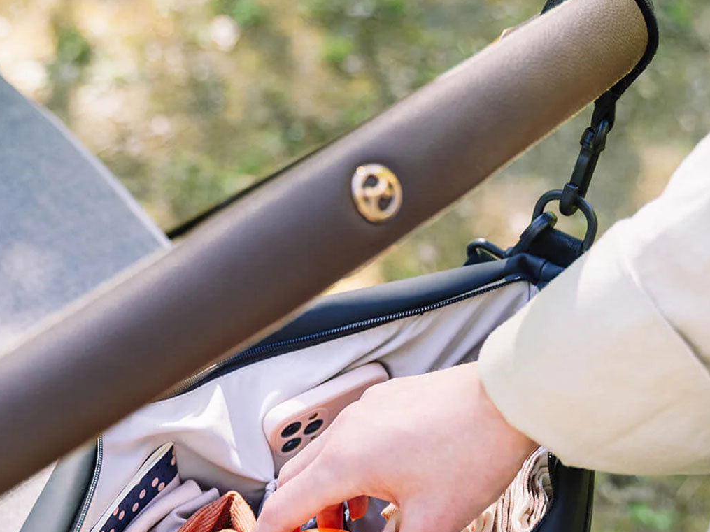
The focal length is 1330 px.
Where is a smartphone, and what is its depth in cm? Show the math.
Pixel: (315, 411)
Edge pixels: (270, 444), (379, 364)
Size in the image = sqrt((379 - 270)^2 + (444 - 364)^2) = 135 px
Real size ≈ 9.4 cm
Distance from the camera = focal length * real size / size in the image = 1330 * 9.4 / 135 = 92.6 cm
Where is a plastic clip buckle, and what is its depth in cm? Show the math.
Pixel: (584, 166)
Edge pixels: (564, 216), (605, 117)
Size in the image = sqrt((605 - 564)^2 + (216 - 117)^2) = 107 px
Real size ≈ 6.8 cm
Distance from the camera = focal length * real size / size in the image = 1330 * 6.8 / 107 = 84.5 cm
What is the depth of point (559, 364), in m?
0.730
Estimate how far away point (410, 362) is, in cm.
96.1
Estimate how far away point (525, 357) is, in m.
0.738
